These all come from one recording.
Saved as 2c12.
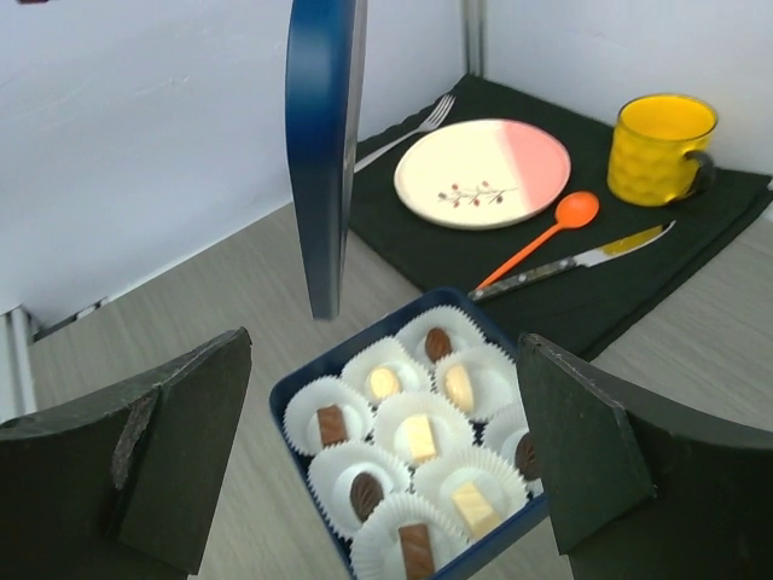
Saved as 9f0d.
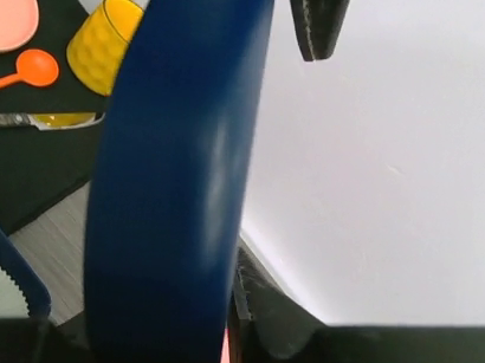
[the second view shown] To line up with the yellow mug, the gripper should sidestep left.
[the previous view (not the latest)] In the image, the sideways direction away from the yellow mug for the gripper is left.
